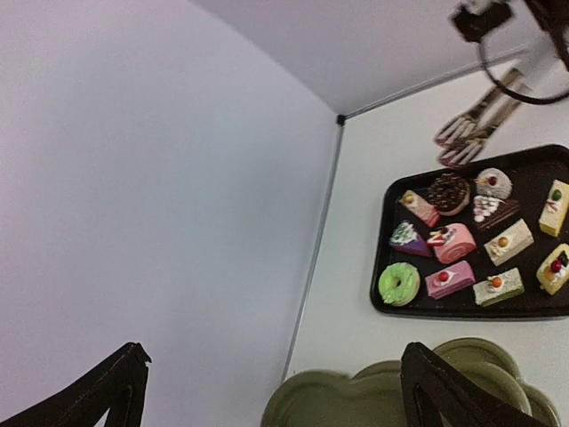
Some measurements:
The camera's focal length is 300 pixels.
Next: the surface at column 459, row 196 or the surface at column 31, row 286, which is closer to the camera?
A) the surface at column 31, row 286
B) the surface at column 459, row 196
A
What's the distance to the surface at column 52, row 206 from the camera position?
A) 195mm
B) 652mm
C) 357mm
C
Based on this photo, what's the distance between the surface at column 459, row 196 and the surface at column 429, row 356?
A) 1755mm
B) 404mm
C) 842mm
B
